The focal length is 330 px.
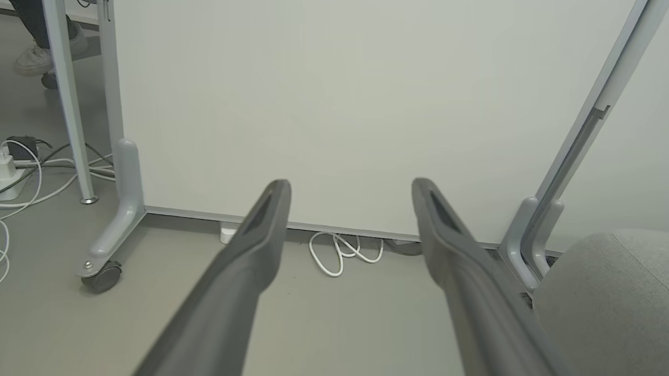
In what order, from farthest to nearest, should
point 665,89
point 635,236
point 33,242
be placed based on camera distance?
point 33,242, point 665,89, point 635,236

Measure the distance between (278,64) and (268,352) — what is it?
0.54 m

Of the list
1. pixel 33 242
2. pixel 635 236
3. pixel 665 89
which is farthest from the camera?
pixel 33 242

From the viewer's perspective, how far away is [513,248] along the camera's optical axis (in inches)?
34.48

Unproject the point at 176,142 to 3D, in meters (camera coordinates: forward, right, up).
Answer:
(0.716, -0.334, 0.098)

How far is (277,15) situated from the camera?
58.1cm

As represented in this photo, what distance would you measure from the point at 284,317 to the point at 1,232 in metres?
0.67

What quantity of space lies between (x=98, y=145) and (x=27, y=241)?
0.49 m

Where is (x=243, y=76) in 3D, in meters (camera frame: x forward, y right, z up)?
(0.640, -0.175, 0.219)

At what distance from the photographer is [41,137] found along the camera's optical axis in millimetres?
1162

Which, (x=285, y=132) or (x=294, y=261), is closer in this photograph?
(x=285, y=132)

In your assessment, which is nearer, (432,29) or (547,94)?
(432,29)

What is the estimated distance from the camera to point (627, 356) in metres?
0.44

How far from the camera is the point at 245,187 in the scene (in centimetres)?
77.6

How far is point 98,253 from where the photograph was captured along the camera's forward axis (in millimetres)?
672

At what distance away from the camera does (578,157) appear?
2.428 feet

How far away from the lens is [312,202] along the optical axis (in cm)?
80.2

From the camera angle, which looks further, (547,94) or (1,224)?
(1,224)

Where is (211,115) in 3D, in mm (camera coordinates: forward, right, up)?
(683, -251, 149)

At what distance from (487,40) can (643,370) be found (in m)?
0.59

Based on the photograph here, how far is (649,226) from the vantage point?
2.810 feet

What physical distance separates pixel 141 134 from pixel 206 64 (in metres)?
0.22

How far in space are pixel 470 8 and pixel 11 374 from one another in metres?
0.98
